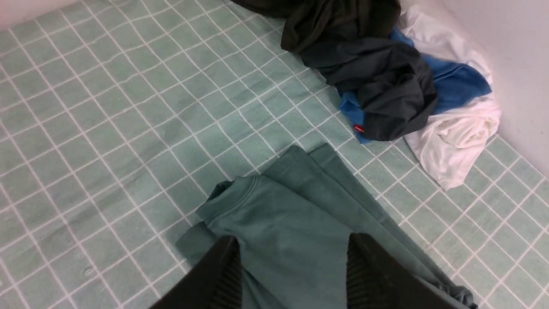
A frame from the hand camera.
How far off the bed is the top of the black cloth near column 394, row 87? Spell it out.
Four inches
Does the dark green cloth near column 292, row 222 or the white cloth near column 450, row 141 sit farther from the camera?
The white cloth
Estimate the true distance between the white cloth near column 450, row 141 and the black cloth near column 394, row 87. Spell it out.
Five inches
